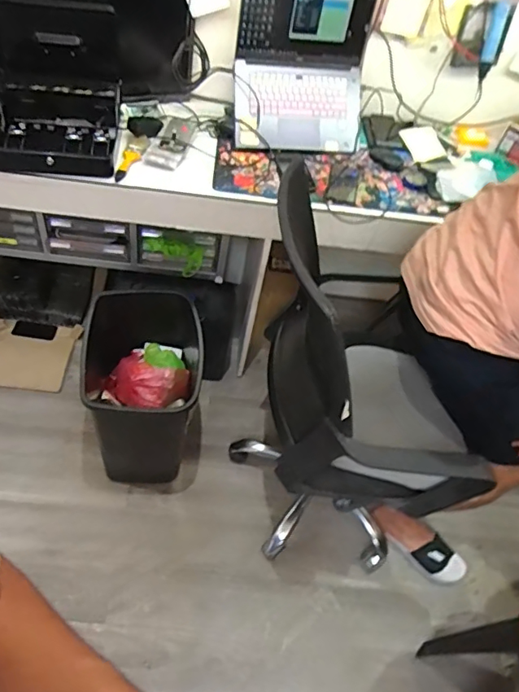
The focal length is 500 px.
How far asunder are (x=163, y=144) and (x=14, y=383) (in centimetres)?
91.4

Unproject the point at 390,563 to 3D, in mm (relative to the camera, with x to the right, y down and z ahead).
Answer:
(379, 640, 1497)

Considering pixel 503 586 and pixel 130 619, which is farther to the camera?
pixel 503 586

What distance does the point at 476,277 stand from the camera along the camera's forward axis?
0.93 m

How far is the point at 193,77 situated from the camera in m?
1.33

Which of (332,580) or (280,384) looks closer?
(280,384)

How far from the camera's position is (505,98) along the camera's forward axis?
1.50 meters

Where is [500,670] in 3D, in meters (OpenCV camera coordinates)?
(0.642, 0.874, 1.395)

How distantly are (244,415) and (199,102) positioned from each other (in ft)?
3.25

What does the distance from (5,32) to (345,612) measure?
5.543 ft

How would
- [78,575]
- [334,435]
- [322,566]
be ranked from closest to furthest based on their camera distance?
[334,435], [78,575], [322,566]

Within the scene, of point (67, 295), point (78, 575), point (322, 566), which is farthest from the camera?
point (67, 295)

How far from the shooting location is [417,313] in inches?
40.84

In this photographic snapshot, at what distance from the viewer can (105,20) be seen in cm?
114.1

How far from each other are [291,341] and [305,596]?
0.74m

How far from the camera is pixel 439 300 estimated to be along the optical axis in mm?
984

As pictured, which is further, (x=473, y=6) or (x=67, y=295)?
(x=67, y=295)

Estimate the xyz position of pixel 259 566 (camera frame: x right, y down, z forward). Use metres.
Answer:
(-0.004, 0.640, 1.448)

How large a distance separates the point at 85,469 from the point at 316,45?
136.1 cm

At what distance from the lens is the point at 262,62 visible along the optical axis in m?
1.36

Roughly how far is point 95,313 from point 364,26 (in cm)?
103.5

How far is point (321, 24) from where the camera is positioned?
1.31 metres

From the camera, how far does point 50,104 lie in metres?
1.19
